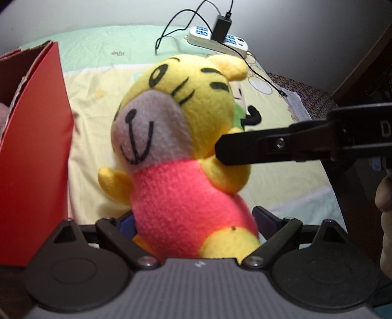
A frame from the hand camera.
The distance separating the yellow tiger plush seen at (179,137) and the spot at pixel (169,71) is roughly 1.7 inches.
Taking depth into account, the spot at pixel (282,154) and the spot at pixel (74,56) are 17.5 inches apart.
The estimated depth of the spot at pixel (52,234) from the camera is 2.5 inches.
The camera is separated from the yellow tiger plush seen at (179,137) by 4.0 inches.
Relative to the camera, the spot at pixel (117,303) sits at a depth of 1.4 inches.
